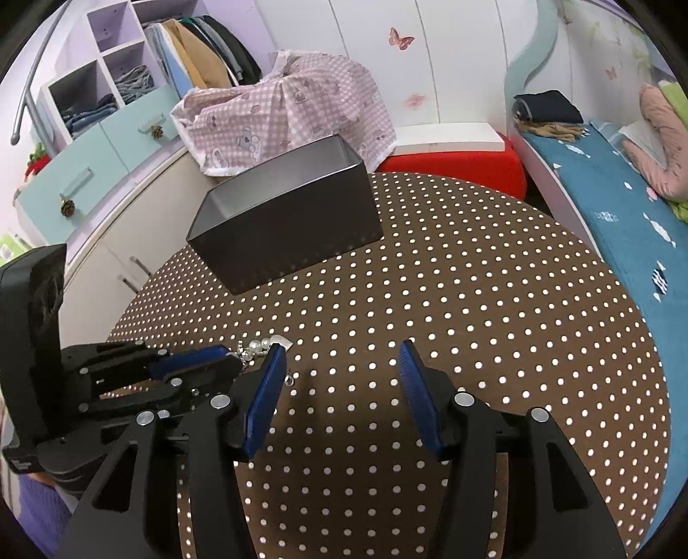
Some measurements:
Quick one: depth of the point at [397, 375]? Approximately 13.9 cm
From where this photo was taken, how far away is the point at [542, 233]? Approximately 16.4 cm
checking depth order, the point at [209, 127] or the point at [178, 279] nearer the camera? The point at [178, 279]
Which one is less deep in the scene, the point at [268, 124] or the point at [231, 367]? The point at [231, 367]
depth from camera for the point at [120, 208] Approximately 56.0 cm
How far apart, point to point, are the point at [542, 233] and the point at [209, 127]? Approximately 92.8 cm
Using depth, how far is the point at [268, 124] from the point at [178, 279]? Approximately 56.4 cm
